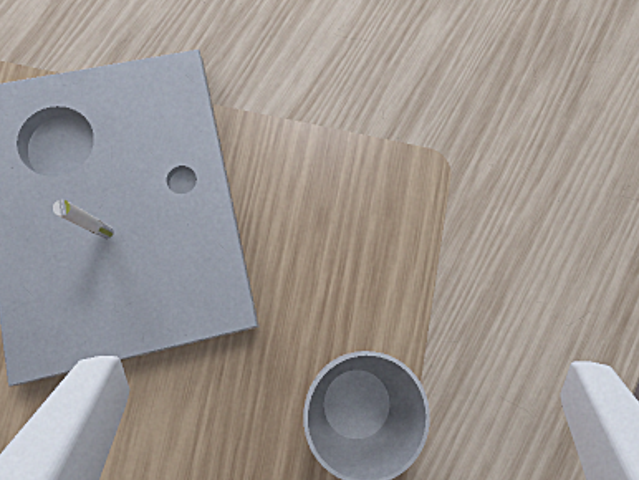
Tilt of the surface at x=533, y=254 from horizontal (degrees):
0
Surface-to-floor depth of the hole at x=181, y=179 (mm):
6
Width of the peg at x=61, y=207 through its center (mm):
6
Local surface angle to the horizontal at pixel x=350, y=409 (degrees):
0
